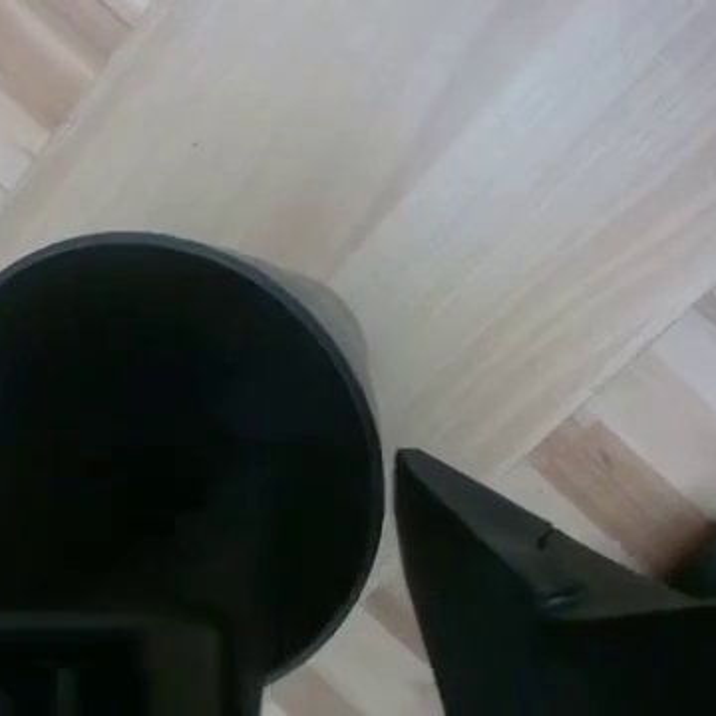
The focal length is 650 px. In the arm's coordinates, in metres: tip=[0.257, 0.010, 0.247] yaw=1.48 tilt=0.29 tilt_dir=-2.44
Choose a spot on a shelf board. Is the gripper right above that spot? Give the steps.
Shelf board: at (291, 162)
Spot straight below the gripper: (375, 363)
Offset right in the picture ~ -0.029 m
Offset up in the picture ~ 0.068 m
Picture right, in the arm's axes = (cos(yaw), sin(yaw)) = (cos(1.48), sin(1.48)) = (0.091, 0.996)
Picture up, in the arm's axes = (-sin(yaw), cos(yaw)) = (-0.996, 0.091)
Move = offset right * picture right + offset up * picture up = -0.029 * (0.091, 0.996) + 0.068 * (-0.996, 0.091) = (-0.070, -0.023) m
Target = tip + move = (0.257, 0.010) + (-0.070, -0.023) = (0.187, -0.013) m
Length of the move = sqrt((-0.070)**2 + (-0.023)**2) = 0.074 m
Lined up (within 0.02 m)? 0.074 >= 0.02, so no
